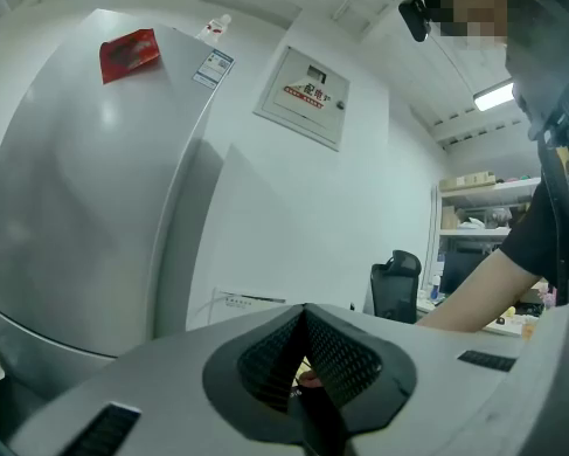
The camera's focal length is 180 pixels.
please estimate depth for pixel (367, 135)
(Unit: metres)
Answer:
0.934 metres
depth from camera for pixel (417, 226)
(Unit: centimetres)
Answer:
144.7 centimetres
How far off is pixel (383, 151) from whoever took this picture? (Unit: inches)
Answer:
38.8 inches
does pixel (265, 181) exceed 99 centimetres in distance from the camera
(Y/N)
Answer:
N
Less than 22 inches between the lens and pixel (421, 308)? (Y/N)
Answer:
N
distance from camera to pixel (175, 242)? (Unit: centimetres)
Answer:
79.9 centimetres
